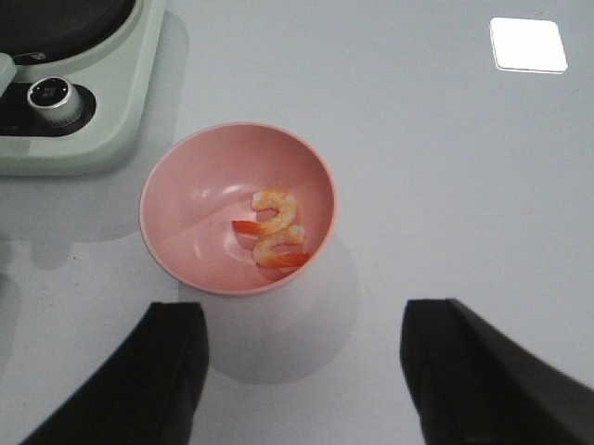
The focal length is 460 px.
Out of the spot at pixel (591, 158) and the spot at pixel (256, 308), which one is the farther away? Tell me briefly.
That's the spot at pixel (591, 158).
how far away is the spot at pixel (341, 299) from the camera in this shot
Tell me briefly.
Looks like 0.344 m.
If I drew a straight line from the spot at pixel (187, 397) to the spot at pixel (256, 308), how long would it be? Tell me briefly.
Around 0.246 m, point to point.
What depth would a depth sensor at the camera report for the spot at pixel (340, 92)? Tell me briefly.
0.441 m from the camera.
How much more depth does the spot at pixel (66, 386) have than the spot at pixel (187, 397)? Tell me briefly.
By about 0.217 m.
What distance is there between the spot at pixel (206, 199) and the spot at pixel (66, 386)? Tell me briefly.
Close to 0.163 m.
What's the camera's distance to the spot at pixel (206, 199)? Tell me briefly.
Roughly 0.365 m from the viewpoint.
